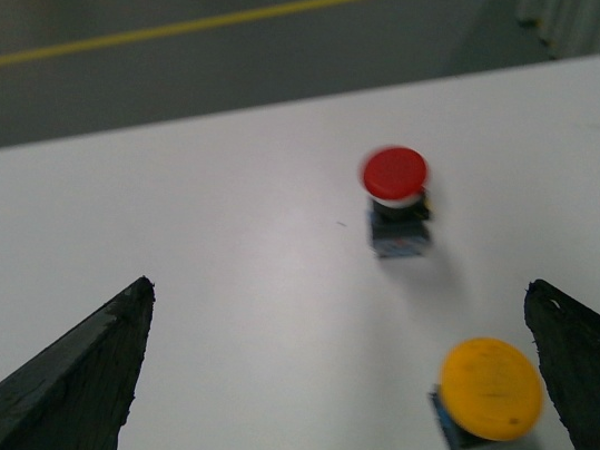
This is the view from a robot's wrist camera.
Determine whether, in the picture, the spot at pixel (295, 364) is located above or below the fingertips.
below

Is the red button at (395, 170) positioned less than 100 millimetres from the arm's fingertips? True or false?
false

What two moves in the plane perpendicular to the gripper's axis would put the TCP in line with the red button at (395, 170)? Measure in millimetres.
53 millimetres right, 56 millimetres down

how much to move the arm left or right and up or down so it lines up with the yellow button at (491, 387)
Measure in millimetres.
74 millimetres right, 93 millimetres down

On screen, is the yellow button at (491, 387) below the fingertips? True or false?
true

